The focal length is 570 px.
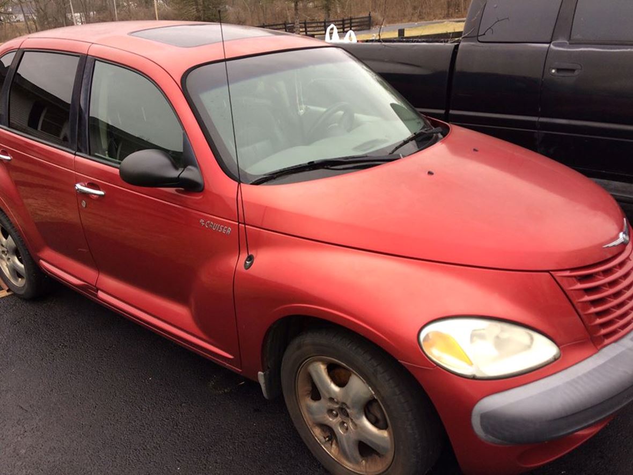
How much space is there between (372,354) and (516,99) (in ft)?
10.4

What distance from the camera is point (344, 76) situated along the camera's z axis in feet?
10.4

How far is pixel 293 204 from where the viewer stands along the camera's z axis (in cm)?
227

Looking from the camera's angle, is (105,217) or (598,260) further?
(105,217)

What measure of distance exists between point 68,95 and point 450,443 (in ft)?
8.62

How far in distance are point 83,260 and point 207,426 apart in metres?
1.25

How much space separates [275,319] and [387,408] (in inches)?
22.0

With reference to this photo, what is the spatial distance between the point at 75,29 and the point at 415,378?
3.04 meters

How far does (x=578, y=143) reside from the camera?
4270mm

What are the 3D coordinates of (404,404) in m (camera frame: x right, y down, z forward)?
(0.30, 0.58, 1.96)

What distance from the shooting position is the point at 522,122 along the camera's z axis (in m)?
4.47

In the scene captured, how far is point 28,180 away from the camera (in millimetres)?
3398

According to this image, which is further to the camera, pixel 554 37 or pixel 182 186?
pixel 554 37

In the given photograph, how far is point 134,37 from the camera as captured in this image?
9.95 feet

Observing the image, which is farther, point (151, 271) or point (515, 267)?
point (151, 271)

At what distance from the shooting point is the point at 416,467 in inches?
80.6

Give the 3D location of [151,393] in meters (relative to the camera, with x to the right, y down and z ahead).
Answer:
(-0.89, 0.84, 3.05)

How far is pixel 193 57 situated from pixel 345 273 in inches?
55.5

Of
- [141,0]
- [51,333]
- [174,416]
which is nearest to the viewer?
[174,416]

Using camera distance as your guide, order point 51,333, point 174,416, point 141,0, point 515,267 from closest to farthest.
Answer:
1. point 515,267
2. point 174,416
3. point 51,333
4. point 141,0

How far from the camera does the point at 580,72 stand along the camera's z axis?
414 centimetres

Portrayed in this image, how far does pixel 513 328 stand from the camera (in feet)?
6.10

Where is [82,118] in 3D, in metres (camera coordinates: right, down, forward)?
(-1.25, -0.64, 3.03)
